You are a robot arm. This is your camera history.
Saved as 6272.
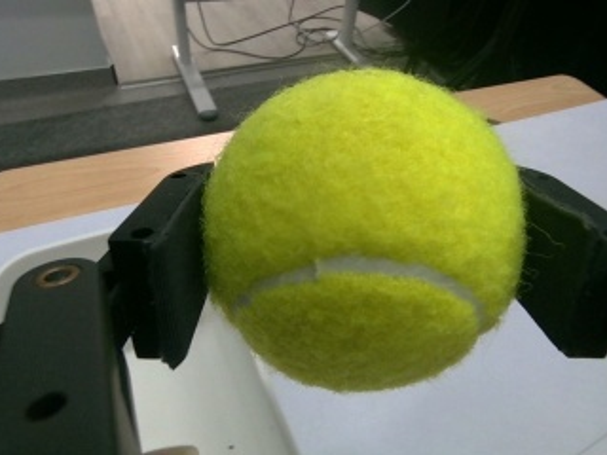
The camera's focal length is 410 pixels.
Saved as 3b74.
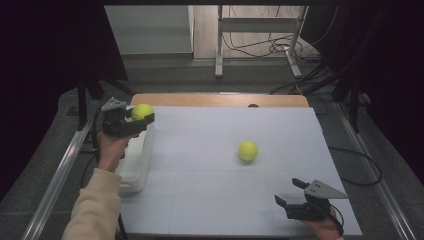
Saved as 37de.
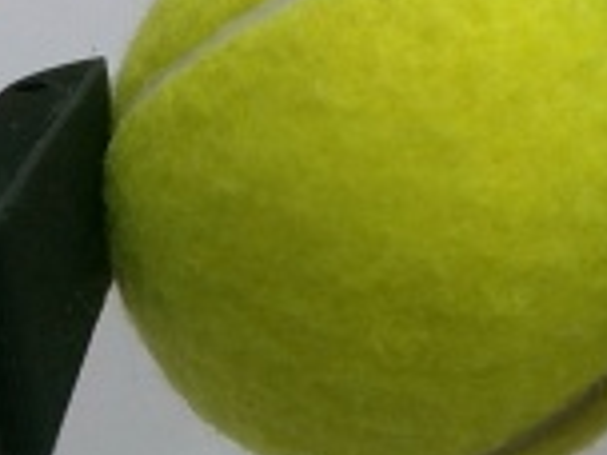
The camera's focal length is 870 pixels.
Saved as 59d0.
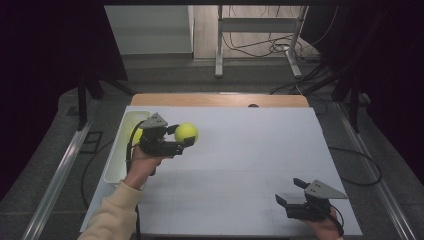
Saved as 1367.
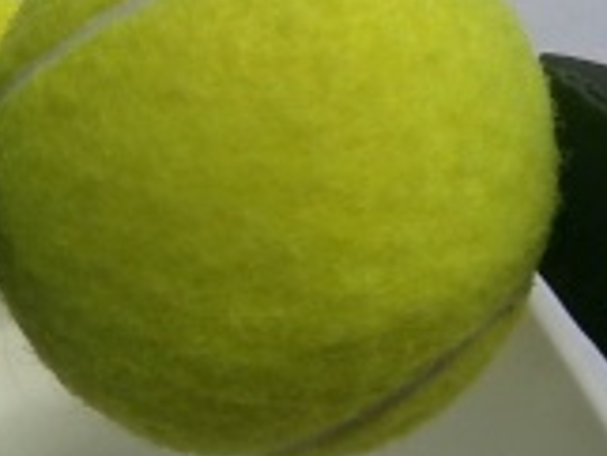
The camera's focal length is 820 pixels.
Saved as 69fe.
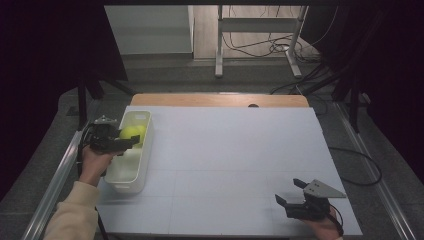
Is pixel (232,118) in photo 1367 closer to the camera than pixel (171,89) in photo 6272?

yes

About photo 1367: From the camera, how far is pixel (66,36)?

8.4 cm

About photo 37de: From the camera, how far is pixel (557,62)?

8.0 cm

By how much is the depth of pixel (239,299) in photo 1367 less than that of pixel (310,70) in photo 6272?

184.6 cm

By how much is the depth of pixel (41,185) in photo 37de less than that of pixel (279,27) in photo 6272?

212.0 cm

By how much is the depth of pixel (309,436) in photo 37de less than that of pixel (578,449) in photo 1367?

3.7 cm

